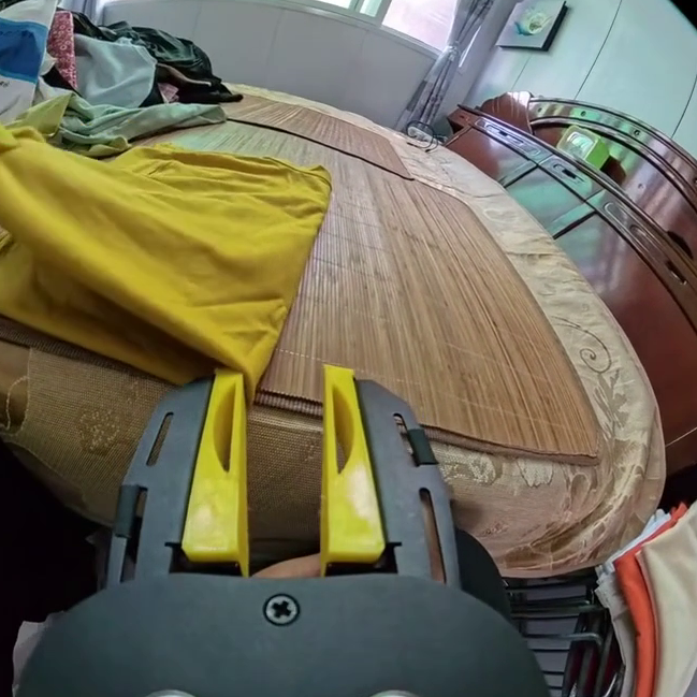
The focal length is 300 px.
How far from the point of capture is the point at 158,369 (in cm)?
17.6

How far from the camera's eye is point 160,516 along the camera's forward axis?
0.054m

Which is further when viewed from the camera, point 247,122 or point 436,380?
point 247,122

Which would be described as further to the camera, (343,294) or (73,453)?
(343,294)

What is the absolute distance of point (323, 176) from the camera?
47.6cm

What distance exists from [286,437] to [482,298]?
43.3 centimetres

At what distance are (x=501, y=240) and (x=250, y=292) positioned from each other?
82.4 centimetres

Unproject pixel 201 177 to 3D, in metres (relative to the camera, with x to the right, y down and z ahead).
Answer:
(-0.188, -0.240, 0.343)

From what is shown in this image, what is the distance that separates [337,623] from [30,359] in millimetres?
259

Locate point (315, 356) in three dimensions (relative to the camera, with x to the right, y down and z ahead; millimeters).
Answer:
(-28, 6, 252)

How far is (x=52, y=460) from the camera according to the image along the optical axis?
14.5 centimetres

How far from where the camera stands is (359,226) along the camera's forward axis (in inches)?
18.61

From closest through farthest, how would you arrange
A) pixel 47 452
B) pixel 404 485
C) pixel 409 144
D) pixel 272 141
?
pixel 404 485
pixel 47 452
pixel 272 141
pixel 409 144

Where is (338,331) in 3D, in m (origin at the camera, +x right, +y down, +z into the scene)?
(-0.009, -0.016, 0.286)

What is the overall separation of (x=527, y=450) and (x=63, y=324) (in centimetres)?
44.9

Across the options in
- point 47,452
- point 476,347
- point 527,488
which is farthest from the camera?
point 476,347

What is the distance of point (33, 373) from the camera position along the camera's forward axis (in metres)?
0.138

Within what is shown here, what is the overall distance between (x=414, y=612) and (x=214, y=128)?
2.954 ft

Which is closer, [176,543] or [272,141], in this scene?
[176,543]

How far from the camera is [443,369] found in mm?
317

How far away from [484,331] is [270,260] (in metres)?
0.319

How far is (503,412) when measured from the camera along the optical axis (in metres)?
0.322

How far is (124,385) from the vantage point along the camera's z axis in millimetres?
168
